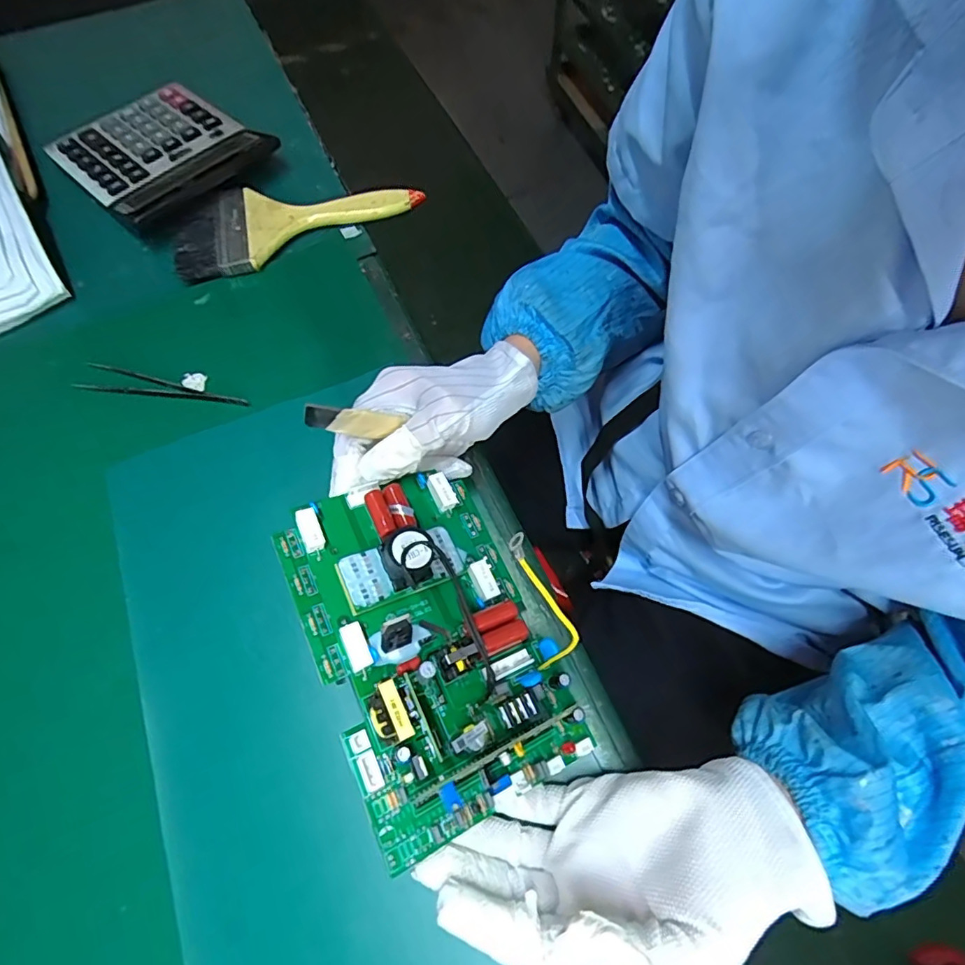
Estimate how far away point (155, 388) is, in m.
0.391
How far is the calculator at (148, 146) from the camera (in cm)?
47.4
